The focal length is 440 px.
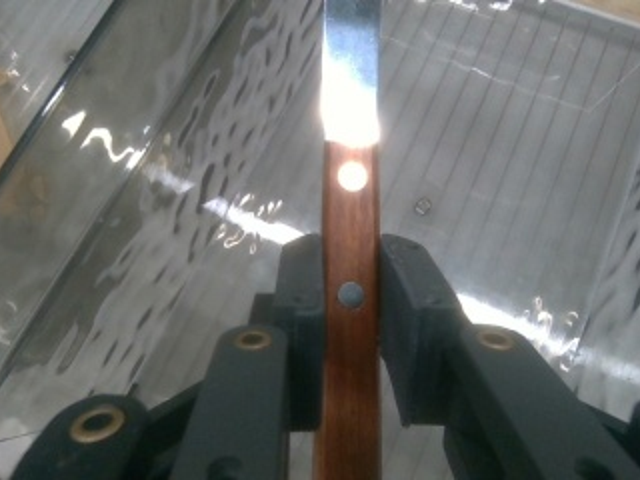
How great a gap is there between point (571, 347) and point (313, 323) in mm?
137

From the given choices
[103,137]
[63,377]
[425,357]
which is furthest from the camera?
[103,137]

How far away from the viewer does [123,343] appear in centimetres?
14.7

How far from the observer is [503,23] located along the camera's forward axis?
20.5cm

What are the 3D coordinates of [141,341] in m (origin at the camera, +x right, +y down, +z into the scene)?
(-0.066, 0.038, 0.159)

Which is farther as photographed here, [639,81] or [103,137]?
[639,81]

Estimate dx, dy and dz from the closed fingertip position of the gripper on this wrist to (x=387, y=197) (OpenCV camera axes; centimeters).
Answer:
(2.1, -2.5, 7.1)

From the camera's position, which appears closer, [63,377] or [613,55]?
[63,377]

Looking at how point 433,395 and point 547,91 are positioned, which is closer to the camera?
point 433,395

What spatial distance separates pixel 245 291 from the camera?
0.584 feet

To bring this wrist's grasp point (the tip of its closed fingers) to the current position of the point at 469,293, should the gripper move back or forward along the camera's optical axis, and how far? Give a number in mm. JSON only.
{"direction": "forward", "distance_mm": 60}

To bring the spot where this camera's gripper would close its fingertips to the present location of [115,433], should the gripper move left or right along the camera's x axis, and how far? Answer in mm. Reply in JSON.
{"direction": "left", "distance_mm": 33}

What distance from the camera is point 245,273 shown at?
0.180 meters

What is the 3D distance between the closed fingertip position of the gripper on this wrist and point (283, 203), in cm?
8.1

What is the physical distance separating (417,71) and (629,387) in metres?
0.147

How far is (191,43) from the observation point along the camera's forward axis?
16.7cm

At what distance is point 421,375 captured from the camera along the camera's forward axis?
7.2 cm

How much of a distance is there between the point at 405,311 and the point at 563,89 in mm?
171

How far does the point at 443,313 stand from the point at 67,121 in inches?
4.65

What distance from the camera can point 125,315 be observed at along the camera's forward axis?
0.462 feet

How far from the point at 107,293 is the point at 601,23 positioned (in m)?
0.238

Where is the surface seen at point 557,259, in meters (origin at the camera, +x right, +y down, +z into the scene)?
(0.094, 0.008, 0.174)

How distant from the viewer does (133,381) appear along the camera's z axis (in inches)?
6.61

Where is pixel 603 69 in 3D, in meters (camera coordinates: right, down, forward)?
(0.127, -0.077, 0.196)

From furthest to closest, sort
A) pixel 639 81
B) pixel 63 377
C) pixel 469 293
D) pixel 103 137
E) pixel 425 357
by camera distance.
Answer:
pixel 639 81 > pixel 469 293 > pixel 103 137 > pixel 63 377 > pixel 425 357

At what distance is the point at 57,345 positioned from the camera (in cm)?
11.2

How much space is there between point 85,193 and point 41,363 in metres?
0.060
